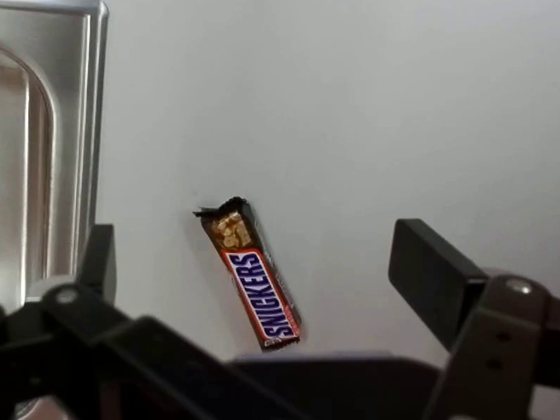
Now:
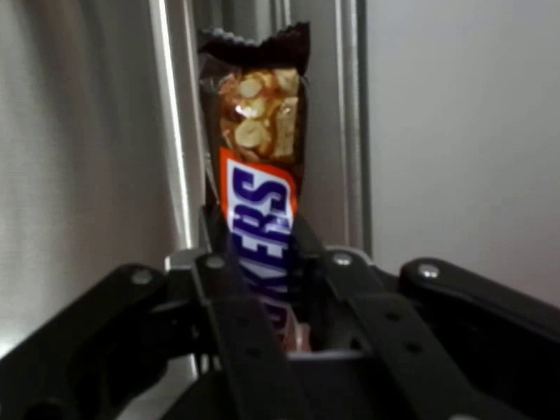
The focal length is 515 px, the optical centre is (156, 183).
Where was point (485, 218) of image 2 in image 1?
[157, 310]
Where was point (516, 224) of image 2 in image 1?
[176, 317]
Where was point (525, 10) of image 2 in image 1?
[189, 202]
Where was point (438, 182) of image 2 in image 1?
[130, 283]
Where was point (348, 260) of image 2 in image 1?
on the gripper
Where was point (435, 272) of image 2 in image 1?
on the gripper
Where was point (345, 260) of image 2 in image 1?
on the gripper
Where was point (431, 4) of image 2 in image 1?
[134, 187]
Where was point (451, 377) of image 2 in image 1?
on the gripper
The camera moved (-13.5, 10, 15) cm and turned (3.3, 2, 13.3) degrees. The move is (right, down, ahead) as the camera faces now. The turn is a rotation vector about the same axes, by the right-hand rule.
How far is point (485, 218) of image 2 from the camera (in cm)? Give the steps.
Same point in image 1: (157, 310)
Lens distortion: small
Corrected for the turn = (157, 310) rotated by (-3.3, -2, -13.3) degrees = (172, 340)
Disparity in x = 172 - 485 = -313 px
Pixels from centre = 172 - 156 = 16 px
Depth = (focal length * move right - pixels from centre * move ahead) / disparity = (515 * (-13.5) - 16 * 15) / (-313) = (-6952.5 - 240) / (-313) = -7192.5 / (-313) = 23.0 cm
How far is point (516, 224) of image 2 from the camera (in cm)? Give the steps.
Same point in image 1: (176, 317)
Lens distortion: small
Corrected for the turn = (176, 317) rotated by (-3.3, -2, -13.3) degrees = (193, 342)
Disparity in x = 193 - 516 = -323 px
Pixels from centre = 193 - 156 = 37 px
Depth = (focal length * move right - pixels from centre * move ahead) / disparity = (515 * (-13.5) - 37 * 15) / (-323) = (-6952.5 - 555) / (-323) = -7507.5 / (-323) = 23.2 cm
